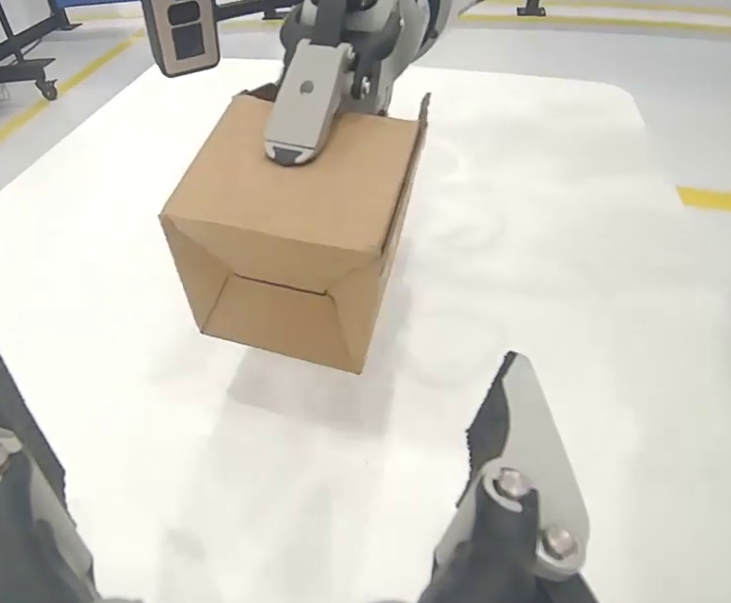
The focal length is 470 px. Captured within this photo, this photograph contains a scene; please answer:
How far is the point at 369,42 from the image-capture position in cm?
19.5

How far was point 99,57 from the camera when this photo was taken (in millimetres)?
2530

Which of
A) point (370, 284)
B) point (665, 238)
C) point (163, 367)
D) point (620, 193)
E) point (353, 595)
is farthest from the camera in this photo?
point (620, 193)

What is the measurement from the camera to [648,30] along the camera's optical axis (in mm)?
2590

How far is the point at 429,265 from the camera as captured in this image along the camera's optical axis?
0.356 metres

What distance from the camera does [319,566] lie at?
0.201 m

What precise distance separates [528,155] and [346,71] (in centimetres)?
32.8

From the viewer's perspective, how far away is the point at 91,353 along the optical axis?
27.1 centimetres

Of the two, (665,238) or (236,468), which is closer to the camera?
(236,468)

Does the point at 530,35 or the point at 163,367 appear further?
the point at 530,35

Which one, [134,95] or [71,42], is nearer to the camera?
[134,95]

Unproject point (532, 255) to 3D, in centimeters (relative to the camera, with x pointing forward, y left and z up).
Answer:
(37.3, -11.8, 3.3)

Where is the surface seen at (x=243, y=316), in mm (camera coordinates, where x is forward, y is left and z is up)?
(204, 53, -6)

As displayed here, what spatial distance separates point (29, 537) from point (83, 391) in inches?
8.92

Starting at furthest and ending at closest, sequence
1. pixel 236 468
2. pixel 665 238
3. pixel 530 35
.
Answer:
pixel 530 35 > pixel 665 238 > pixel 236 468

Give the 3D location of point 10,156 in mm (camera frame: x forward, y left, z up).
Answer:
(1693, 1440, 614)

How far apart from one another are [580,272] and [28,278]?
1.325 feet

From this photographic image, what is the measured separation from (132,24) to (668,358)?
372.2 cm

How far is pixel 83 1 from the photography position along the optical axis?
2.872 meters

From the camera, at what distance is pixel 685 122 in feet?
6.226

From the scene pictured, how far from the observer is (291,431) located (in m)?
0.248

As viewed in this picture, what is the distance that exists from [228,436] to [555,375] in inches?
7.46

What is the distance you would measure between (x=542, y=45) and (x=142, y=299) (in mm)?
2630
